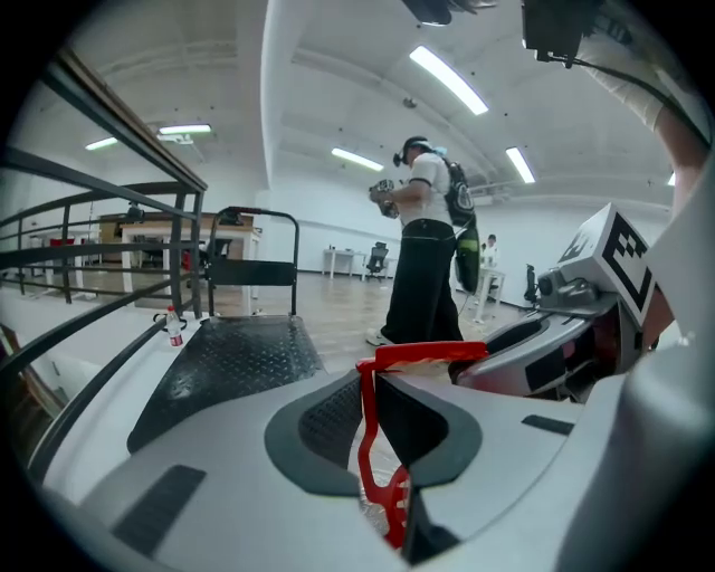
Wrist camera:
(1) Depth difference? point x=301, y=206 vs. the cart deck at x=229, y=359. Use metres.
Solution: 3.71 metres
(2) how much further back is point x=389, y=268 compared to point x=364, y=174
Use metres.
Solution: 1.30 metres
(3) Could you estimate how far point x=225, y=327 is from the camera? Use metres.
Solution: 0.74 metres
